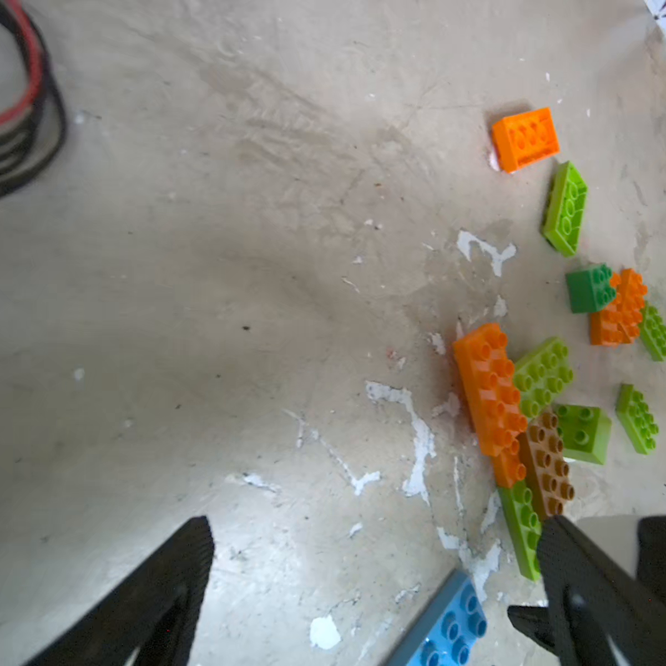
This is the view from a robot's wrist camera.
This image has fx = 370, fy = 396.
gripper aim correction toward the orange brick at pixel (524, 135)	Right: 10 cm; up: 8 cm.
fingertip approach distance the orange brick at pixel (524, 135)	22 cm.
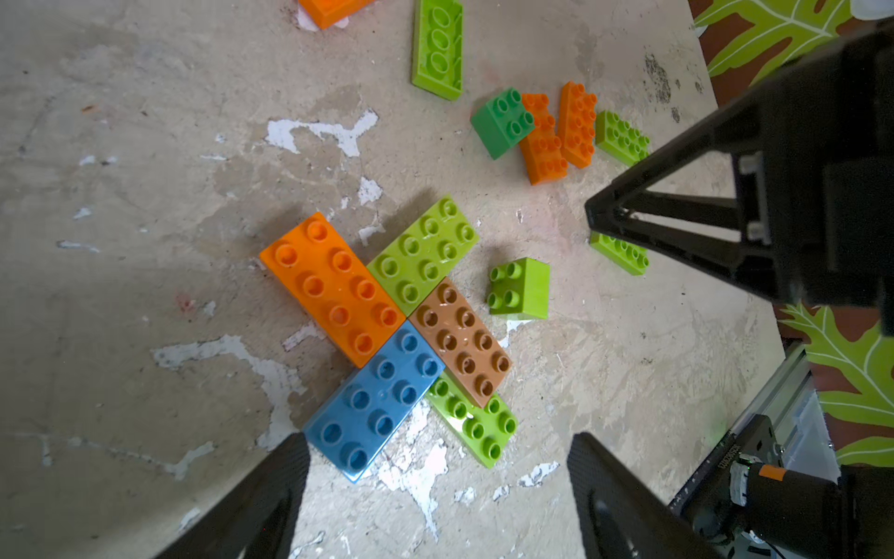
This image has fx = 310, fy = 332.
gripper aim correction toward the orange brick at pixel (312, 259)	Left: 6 cm; up: 3 cm.
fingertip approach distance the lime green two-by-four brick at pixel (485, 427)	6 cm.
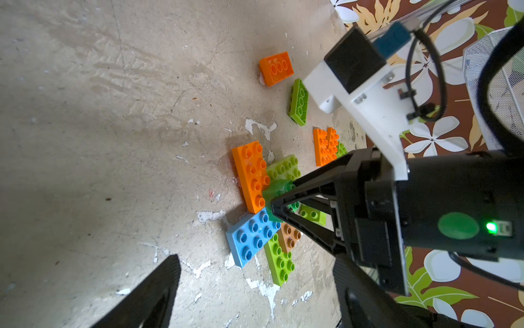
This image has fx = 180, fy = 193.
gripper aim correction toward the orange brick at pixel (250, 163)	Left: 1 cm; up: 0 cm.
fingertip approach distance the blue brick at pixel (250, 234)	7 cm.
